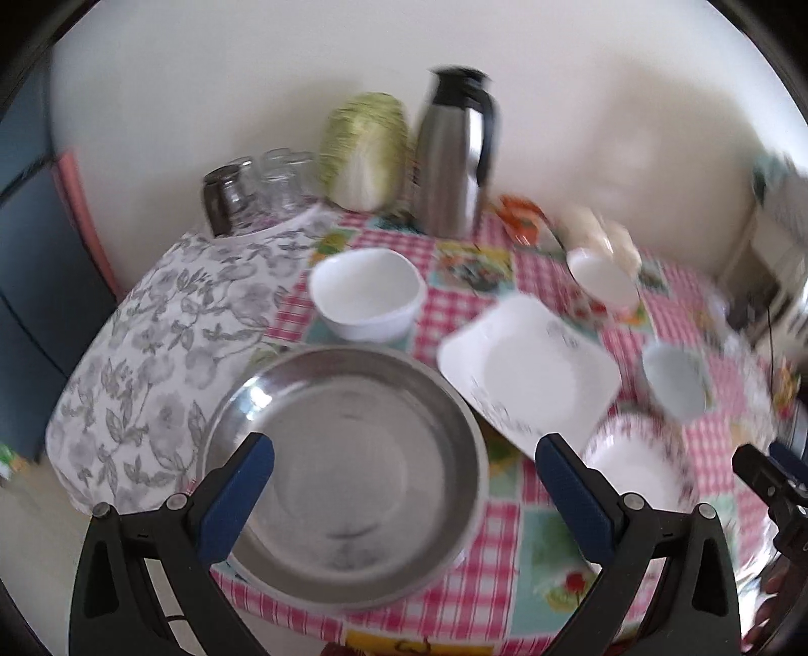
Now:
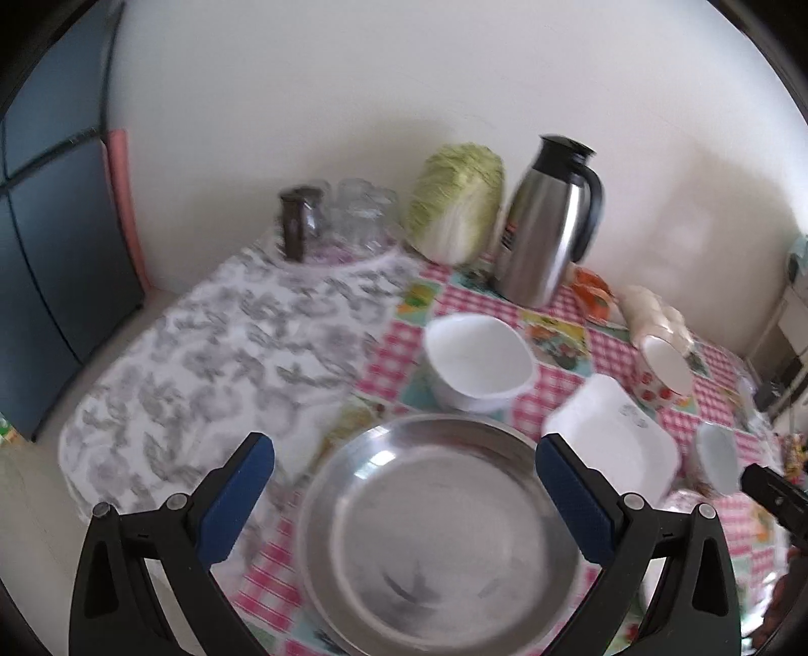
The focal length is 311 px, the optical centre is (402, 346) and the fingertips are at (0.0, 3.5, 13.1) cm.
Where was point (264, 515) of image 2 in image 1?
[191, 458]
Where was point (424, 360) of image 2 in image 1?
[313, 298]
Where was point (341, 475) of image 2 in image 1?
[236, 414]
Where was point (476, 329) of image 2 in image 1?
[363, 262]
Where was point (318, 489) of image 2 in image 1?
[216, 425]
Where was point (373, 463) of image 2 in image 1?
[268, 400]
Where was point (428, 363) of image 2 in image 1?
[314, 300]
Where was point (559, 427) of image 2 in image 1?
[464, 349]
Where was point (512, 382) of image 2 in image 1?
[395, 305]
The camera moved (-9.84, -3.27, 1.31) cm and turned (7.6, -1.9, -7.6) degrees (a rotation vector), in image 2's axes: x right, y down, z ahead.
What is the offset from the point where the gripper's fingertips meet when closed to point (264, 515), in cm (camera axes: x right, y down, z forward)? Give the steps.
Same point in image 1: (191, 458)
Lens distortion: too large to triangulate
Depth ≈ 21.9 cm
Right of the camera ≈ -11.8 cm
Down from the camera ≈ 14.5 cm
Offset = (right, down, depth) − fingertips = (-11.8, 14.5, 21.9) − (0.0, 3.5, 13.1) = (-11.8, 11.0, 8.8) cm
Between the fingers? no
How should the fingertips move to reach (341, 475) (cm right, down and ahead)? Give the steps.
Same point in image 1: (236, 414)
Lens distortion: too large to triangulate
Depth ≈ 23.7 cm
Right of the camera ≈ -5.1 cm
Down from the camera ≈ 10.6 cm
Offset = (right, down, depth) − fingertips = (-5.1, 10.6, 23.7) − (0.0, 3.5, 13.1) = (-5.1, 7.1, 10.6) cm
Between the fingers? no
